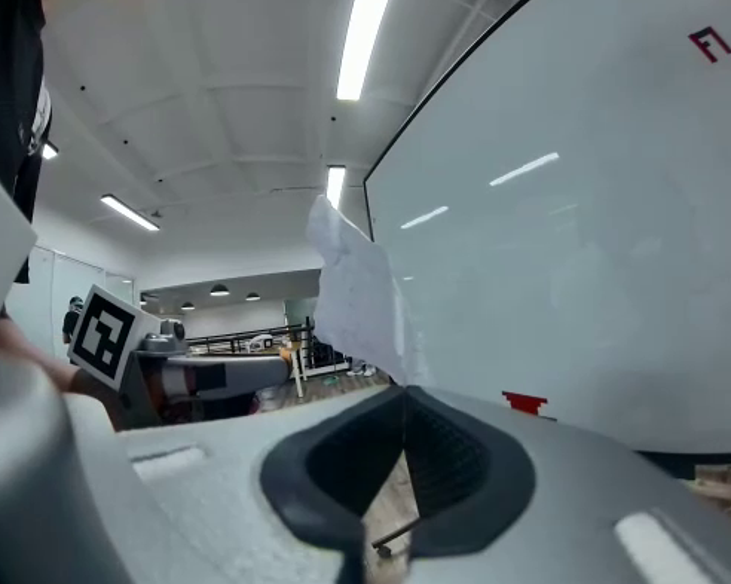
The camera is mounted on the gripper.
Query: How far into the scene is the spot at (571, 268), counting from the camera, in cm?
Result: Approximately 27.1 centimeters.
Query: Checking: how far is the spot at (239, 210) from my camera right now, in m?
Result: Close to 4.420 meters.
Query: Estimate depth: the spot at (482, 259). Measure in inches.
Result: That's 17.6 inches.
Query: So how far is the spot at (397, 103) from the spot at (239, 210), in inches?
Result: They're about 147.2 inches apart.
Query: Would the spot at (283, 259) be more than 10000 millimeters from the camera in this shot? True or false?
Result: False
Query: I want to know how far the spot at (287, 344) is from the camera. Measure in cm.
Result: The depth is 376.0 centimeters.
